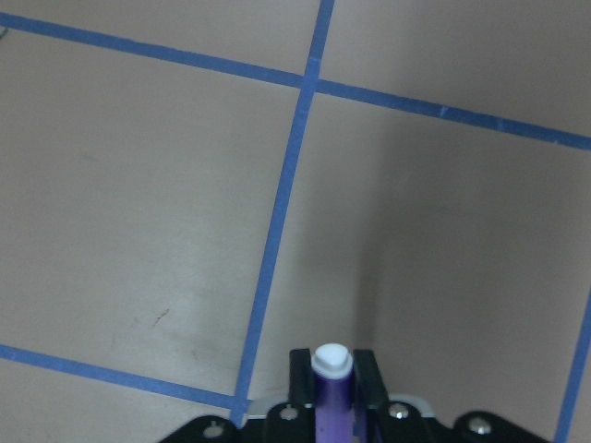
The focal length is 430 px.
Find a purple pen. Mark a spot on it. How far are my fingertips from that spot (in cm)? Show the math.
Where the fingertips would meet: at (331, 376), depth: about 16.0 cm
Purple pen: at (331, 360), depth: about 14.6 cm
Ahead = object depth - fingertip depth = 14.6 - 16.0 = -1.4 cm
Right of the fingertips: about -0.1 cm
Down from the fingertips: about -1.1 cm
Distance = sqrt(ahead^2 + right^2 + down^2) = sqrt((-1.4)^2 + (-0.1)^2 + (-1.1)^2) = 1.8 cm
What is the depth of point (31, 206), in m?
0.32
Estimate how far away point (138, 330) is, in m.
0.32
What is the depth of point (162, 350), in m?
0.32
